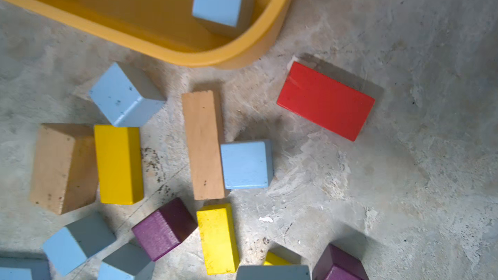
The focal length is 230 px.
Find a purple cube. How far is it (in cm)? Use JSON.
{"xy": [338, 271], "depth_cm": 15.8}
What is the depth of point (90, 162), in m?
0.184
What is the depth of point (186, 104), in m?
0.170
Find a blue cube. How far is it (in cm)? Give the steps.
Position in the image: (125, 94)
Edges: (104, 114), (148, 78)
Size in the image = √((148 - 104)² + (114 - 78)²) = 57 px
True size ≈ 3.9 cm
Distance = focal length · true size / size in the image = 230 · 3.9 / 57 = 15.7 cm
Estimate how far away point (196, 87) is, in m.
0.182
